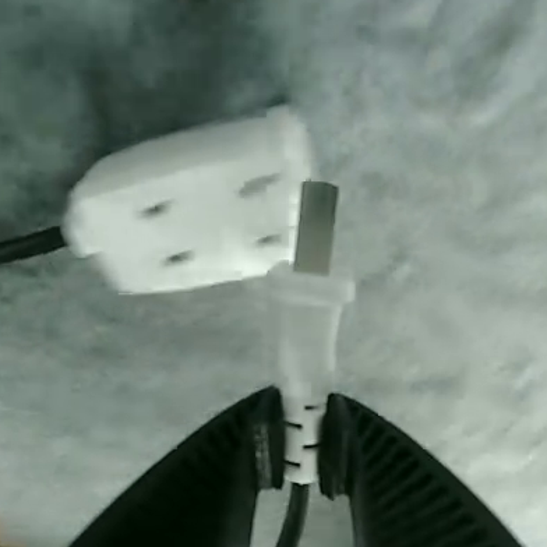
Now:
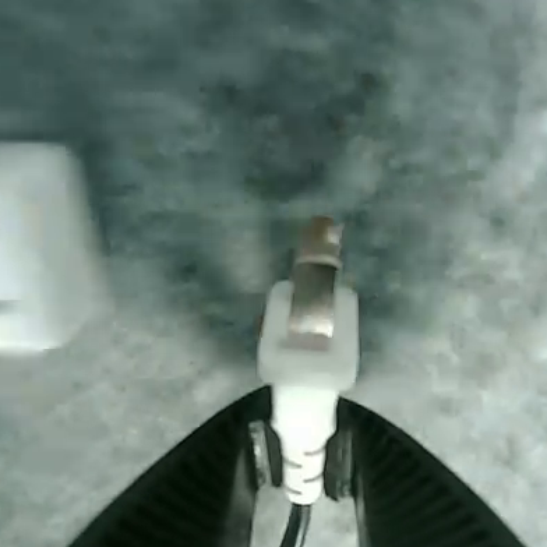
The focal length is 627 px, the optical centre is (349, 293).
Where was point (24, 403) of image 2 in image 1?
[252, 314]
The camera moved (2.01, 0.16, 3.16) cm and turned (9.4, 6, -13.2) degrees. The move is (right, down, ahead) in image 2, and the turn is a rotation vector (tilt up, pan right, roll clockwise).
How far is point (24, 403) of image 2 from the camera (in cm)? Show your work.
In image 1: (252, 314)
Lens distortion: small
Without the rotation = (252, 314) rotated by (-9.4, -6, 13.2) degrees = (167, 388)
Shift in x = 167 - 24 = 143 px
Pixels from centre = 167 - 349 = -182 px
Depth = (focal length * move right - pixels from centre * move ahead) / shift = (627 * 2.01 - (-182) * 3.16) / 143 = (1260.27 - (-575.12)) / 143 = 1835.39 / 143 = 12.8 cm
